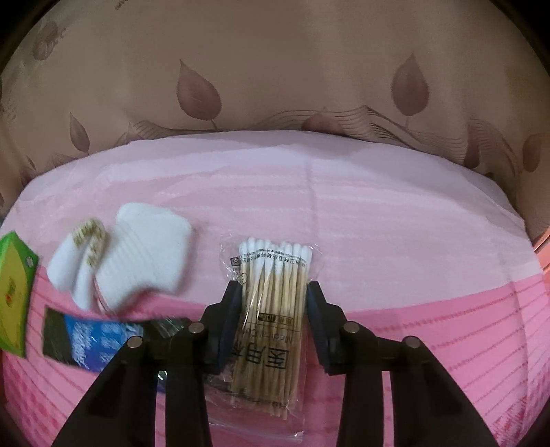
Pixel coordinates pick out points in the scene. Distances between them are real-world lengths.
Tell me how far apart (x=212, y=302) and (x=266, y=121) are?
0.208m

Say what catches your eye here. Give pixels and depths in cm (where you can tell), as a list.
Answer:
- black-and-blue packet [89, 338]
- beige leaf-print curtain [275, 68]: 15.7 cm

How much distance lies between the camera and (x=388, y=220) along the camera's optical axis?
0.540ft

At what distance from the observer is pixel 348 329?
0.074 m

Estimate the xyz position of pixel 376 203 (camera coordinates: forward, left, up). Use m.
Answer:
(0.176, -0.094, 0.027)

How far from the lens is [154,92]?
0.186 metres

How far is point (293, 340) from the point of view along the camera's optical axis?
0.306ft

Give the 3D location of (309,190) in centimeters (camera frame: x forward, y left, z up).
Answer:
(18.4, -3.2, 3.8)

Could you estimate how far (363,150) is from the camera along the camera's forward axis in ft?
0.730

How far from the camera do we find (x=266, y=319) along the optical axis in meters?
0.098

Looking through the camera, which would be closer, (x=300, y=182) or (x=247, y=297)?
(x=247, y=297)

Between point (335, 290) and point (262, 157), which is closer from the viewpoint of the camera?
point (335, 290)

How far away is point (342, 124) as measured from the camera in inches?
8.40

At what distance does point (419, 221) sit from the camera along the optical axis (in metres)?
0.164

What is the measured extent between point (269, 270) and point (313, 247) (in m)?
0.049

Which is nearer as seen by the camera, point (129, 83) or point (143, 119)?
point (129, 83)

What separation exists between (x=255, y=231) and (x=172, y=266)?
66 mm

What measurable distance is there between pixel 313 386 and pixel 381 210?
15.0 cm
